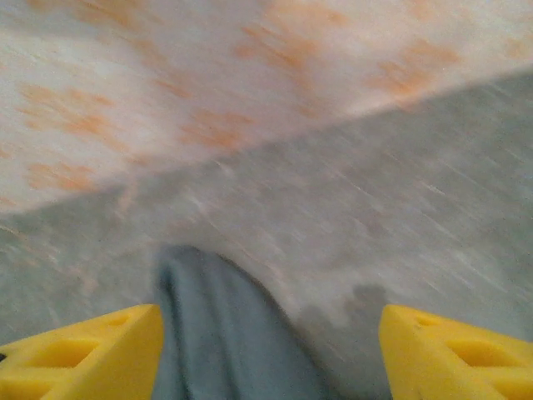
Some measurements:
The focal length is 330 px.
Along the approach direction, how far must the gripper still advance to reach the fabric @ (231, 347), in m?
About 0.087 m
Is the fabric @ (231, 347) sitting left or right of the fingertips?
Left
